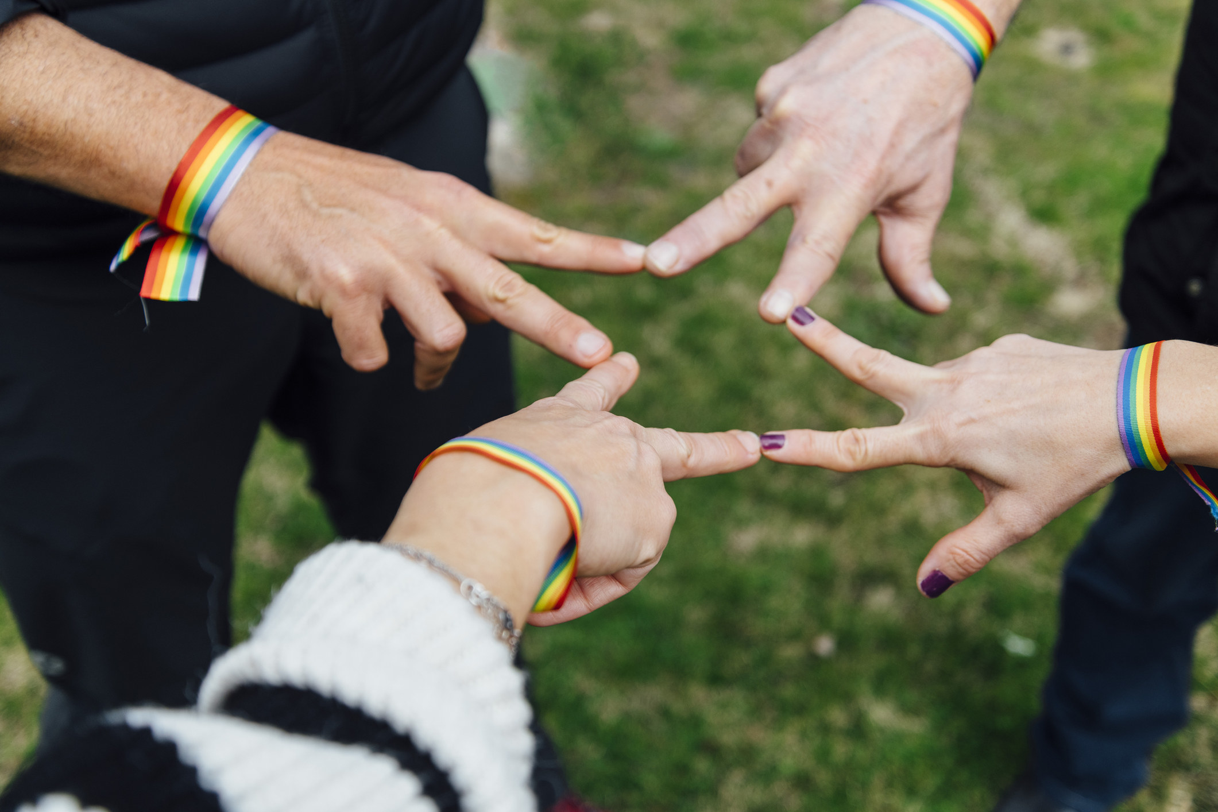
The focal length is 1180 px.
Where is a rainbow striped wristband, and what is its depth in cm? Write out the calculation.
Pixel: (195, 205)
Endpoints: (144, 297), (244, 112)
Apparent span = √((244 - 144)² + (297 - 112)²) = 210 px
Physical span ≈ 9.9 cm
Depth = focal length × physical span / apparent span = 1180 × 9.9 / 210 = 55.6 cm
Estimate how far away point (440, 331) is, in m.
0.57
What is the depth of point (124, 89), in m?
0.54
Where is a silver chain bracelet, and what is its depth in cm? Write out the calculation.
Pixel: (470, 595)
Endpoints: (386, 544), (519, 635)
Apparent span = √((519 - 386)² + (635 - 544)²) = 161 px
Physical span ≈ 6.1 cm
Depth = focal length × physical span / apparent span = 1180 × 6.1 / 161 = 44.7 cm
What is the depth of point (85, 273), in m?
0.60
